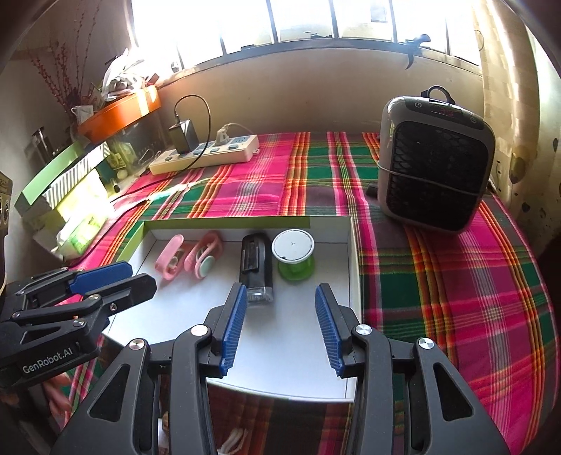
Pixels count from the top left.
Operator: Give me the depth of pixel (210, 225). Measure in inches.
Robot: 8.5 in.
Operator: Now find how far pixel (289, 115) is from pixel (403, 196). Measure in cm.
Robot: 40.0 cm.
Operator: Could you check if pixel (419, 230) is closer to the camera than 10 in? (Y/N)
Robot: Y.
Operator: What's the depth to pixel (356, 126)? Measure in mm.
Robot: 449 mm.
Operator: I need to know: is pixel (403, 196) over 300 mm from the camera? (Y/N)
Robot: N.
